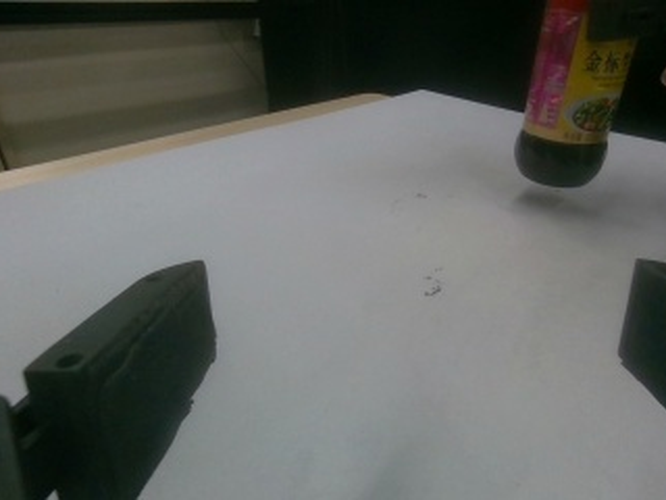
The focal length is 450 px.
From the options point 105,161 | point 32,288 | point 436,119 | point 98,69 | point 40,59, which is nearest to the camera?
point 32,288

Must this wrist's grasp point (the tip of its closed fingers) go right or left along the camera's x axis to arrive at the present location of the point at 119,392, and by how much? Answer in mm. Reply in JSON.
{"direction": "left", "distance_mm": 50}

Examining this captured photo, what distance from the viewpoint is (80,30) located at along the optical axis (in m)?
1.314

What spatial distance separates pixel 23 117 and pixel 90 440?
153.2 centimetres

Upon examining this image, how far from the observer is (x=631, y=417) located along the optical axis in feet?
0.589

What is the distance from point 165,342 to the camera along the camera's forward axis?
7.8 centimetres

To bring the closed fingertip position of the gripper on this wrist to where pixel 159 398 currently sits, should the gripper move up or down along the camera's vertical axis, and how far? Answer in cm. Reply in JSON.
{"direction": "down", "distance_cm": 1.8}

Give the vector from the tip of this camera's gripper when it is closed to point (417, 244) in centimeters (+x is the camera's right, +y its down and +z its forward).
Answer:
(3.7, -1.0, 18.7)

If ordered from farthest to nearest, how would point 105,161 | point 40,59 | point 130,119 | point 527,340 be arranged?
point 130,119, point 40,59, point 105,161, point 527,340

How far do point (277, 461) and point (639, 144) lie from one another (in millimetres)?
544

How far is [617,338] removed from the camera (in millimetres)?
221

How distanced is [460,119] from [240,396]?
47.9 cm

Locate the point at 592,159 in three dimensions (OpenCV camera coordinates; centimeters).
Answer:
(18.7, -6.5, 30.9)

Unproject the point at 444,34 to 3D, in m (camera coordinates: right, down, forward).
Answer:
(0.235, -0.452, 0.924)

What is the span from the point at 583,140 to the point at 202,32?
1582mm

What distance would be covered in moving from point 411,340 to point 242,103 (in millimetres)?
1781

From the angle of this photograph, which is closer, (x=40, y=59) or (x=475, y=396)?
(x=475, y=396)

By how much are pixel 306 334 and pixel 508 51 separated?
0.784 m

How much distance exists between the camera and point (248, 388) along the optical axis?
7.74 inches

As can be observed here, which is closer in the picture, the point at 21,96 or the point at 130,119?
the point at 21,96

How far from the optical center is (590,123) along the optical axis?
11.60 inches

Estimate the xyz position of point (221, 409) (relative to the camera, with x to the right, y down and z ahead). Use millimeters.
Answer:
(-45, 65, 187)

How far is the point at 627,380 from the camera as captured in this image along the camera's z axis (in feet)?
0.644

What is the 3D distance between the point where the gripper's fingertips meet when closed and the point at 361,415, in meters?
0.095

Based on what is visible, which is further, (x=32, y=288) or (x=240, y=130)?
(x=240, y=130)

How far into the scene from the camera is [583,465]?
16.2cm

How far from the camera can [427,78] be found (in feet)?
3.267
